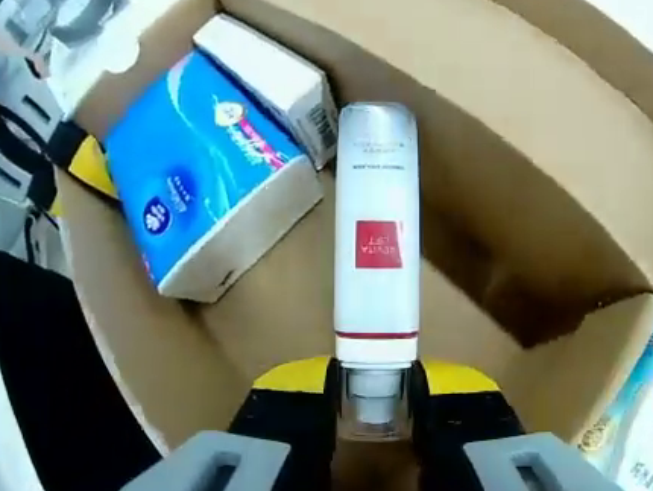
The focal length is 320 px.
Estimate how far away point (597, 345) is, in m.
0.084
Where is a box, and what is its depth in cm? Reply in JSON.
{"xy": [211, 180], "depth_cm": 13.4}
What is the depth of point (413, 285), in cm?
10.4
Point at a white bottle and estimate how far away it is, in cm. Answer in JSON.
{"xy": [377, 166], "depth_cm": 10.9}
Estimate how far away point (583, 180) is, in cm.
8.9
